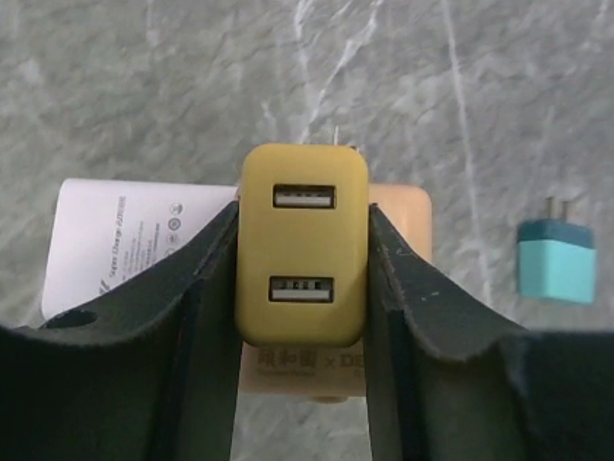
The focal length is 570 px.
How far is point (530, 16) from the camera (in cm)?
40.0
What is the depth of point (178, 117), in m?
0.26
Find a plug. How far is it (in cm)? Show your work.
Position in the image: (554, 245)
Endpoints: (518, 250), (595, 250)
Size in pixels = 595 - 518 = 77 px
True size ≈ 4.6 cm
Depth = focal length × true size / size in pixels = 570 × 4.6 / 77 = 34.1 cm
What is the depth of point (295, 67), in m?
0.30
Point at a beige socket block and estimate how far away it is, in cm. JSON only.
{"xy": [324, 374], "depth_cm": 3.2}
